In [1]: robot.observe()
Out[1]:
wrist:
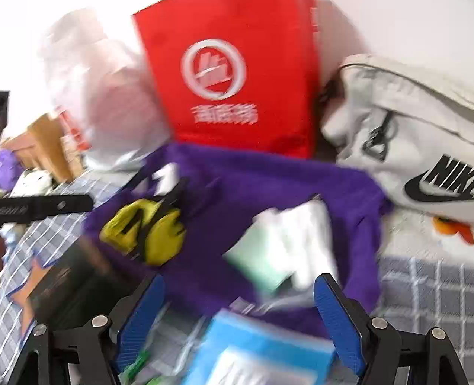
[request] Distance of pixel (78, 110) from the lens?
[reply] 28.5 cm
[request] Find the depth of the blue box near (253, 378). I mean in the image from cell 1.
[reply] 10.8 cm
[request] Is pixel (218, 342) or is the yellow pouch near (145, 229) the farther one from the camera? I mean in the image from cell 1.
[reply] the yellow pouch near (145, 229)
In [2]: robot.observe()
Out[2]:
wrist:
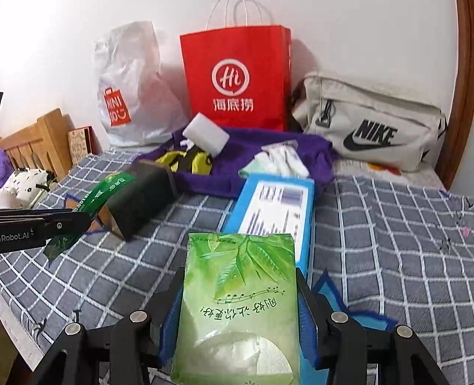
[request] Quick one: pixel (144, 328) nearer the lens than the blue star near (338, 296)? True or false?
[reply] true
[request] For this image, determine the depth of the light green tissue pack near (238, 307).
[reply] 8.3 cm
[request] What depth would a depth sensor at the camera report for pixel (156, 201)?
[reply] 33.2 cm
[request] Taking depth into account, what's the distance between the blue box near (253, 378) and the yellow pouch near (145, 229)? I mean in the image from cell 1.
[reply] 20.1 cm
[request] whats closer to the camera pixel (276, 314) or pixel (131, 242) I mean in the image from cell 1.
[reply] pixel (276, 314)
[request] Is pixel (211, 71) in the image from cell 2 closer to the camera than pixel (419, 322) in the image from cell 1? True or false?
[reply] false
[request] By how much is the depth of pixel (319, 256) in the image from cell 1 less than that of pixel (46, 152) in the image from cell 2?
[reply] 66.9 cm
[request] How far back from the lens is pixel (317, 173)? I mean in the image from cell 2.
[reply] 35.7 cm
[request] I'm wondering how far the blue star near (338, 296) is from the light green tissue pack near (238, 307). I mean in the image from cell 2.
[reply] 18.0 cm
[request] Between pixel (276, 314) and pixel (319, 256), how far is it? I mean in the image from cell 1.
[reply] 6.6 cm
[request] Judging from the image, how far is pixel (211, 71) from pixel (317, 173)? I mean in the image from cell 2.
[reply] 32.0 cm
